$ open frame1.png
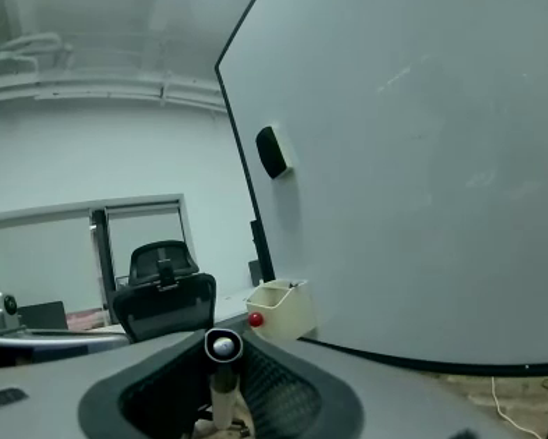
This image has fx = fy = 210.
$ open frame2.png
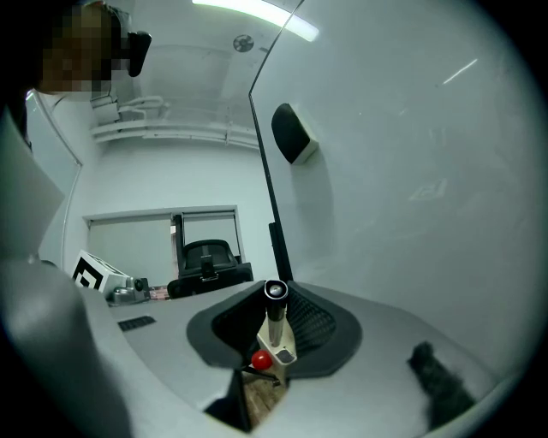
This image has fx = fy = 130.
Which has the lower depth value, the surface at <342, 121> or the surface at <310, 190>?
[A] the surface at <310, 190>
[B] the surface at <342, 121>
B

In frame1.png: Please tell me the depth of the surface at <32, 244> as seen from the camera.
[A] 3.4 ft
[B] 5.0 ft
A

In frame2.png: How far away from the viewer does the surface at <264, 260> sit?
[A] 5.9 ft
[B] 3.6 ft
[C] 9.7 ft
A

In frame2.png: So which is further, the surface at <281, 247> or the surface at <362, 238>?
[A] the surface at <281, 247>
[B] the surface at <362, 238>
A

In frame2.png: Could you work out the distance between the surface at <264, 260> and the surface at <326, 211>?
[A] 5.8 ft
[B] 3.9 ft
A

